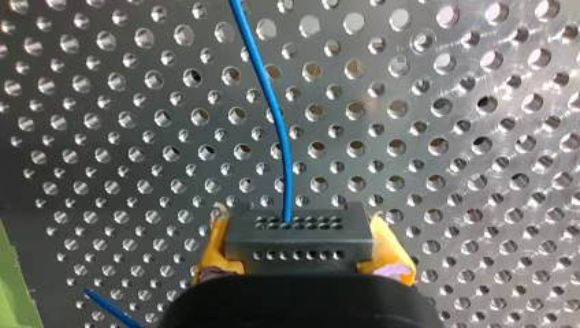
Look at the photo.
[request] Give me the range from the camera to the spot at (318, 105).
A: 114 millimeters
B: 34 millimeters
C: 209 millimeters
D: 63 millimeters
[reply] C
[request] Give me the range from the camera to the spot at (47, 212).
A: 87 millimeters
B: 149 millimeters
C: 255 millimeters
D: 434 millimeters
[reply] C
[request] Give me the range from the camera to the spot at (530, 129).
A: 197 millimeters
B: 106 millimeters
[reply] A
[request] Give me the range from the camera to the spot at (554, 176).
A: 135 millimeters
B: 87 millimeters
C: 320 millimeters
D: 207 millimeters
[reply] D
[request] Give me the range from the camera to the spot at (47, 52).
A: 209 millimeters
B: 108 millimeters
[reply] A
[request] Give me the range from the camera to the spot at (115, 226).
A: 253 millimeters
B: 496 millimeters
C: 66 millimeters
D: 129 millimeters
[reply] A
